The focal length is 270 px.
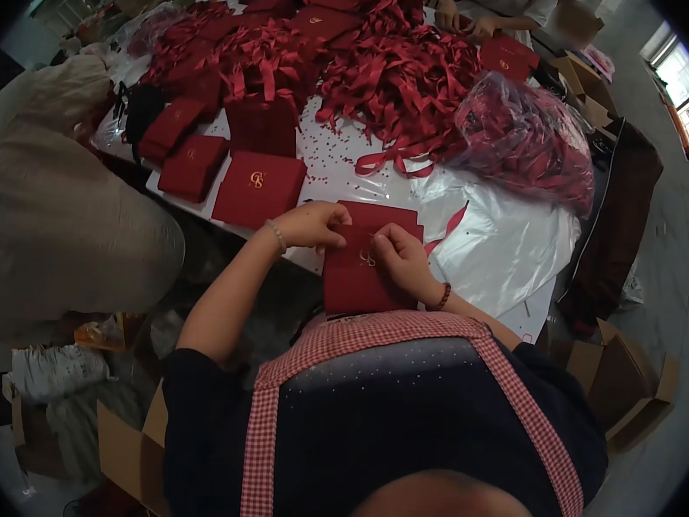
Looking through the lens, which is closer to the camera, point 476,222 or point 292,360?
point 292,360

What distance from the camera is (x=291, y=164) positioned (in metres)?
0.44

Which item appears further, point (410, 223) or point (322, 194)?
point (322, 194)

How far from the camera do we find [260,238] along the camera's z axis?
12.35 inches

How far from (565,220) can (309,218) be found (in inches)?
21.73

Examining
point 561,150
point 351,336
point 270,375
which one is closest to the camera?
point 270,375

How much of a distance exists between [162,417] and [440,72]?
1948mm

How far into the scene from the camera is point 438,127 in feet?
1.51

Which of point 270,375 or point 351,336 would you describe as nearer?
point 270,375

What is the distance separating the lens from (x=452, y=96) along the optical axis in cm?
44.1

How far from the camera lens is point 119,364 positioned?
1346mm

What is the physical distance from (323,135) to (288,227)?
284mm

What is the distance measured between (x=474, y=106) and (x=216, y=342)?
57.6 centimetres

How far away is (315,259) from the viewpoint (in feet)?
1.59

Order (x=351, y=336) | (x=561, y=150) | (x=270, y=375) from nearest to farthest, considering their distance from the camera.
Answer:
(x=270, y=375)
(x=351, y=336)
(x=561, y=150)

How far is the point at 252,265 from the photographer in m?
0.31

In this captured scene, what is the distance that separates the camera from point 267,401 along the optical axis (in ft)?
0.62

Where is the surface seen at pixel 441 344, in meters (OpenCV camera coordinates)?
(0.083, 0.073, 0.206)

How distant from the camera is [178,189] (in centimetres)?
48.1

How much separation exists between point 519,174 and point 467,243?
0.18m

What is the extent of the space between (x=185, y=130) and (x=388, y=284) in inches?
21.71

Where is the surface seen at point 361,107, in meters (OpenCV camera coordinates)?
(0.037, -0.320, 0.495)

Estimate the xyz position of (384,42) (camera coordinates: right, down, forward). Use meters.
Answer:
(0.093, -0.491, 0.446)
